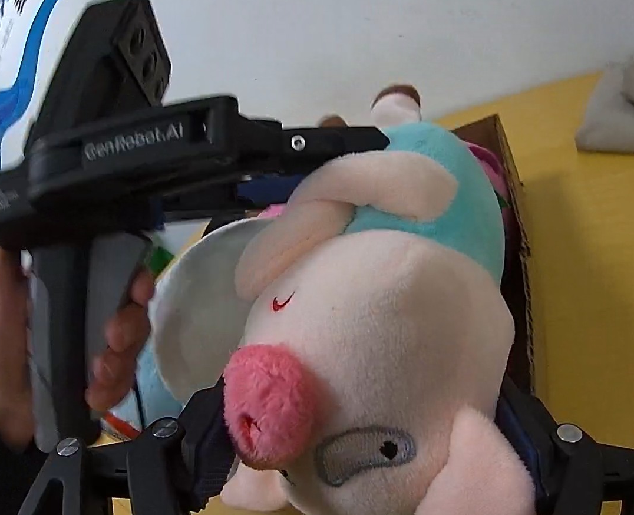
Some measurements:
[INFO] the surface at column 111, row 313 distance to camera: 13.8 cm
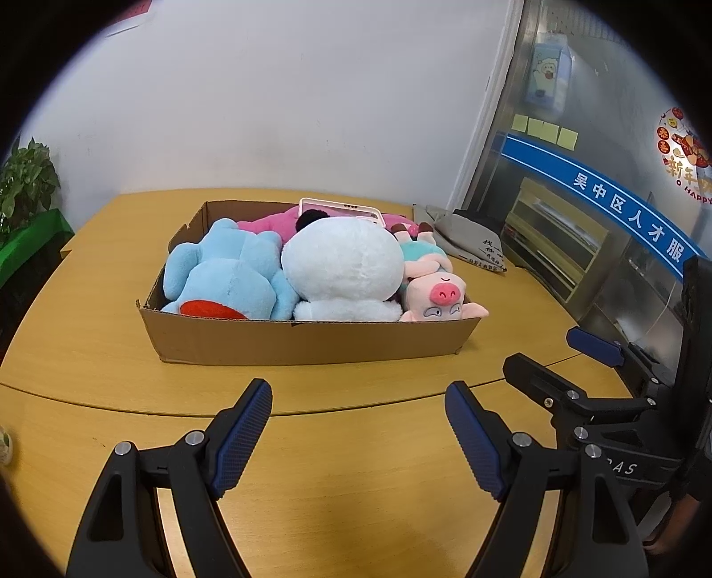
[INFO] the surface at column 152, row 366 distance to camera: 27.6 cm
